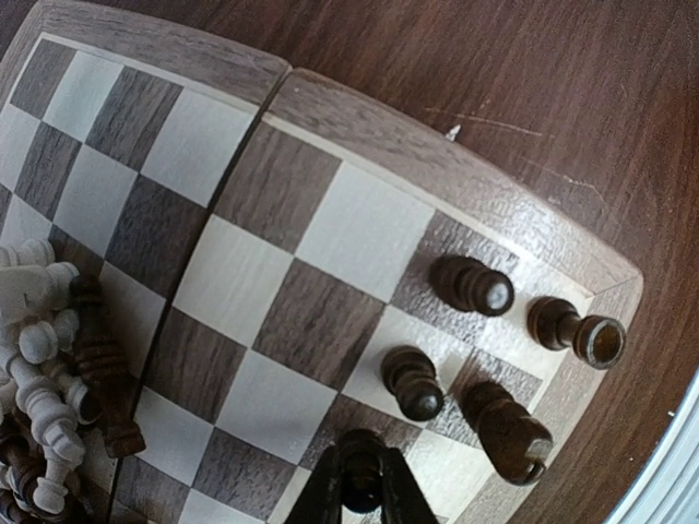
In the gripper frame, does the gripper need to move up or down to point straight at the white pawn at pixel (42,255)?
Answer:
For pointing at the white pawn at pixel (42,255), the required vertical shift in the end effector's frame is up.
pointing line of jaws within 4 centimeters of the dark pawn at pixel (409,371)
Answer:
yes
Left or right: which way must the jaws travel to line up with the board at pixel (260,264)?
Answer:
To grasp the board at pixel (260,264), the jaws have to slide left.
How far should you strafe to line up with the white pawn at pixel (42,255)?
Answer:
Laterally, the white pawn at pixel (42,255) lies away from the gripper tips by 11.0 centimeters to the left.
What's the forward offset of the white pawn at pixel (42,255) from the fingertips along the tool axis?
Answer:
Depth-wise, along the approach, the white pawn at pixel (42,255) lies in front of the fingers by 2.3 centimeters.
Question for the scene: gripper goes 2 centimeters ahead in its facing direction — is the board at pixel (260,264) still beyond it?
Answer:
yes
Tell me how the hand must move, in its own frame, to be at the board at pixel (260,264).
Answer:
Measured from the fingertips in the end effector's frame, the board at pixel (260,264) lies 3.0 centimeters to the left, 4.7 centimeters up and 3.1 centimeters forward.
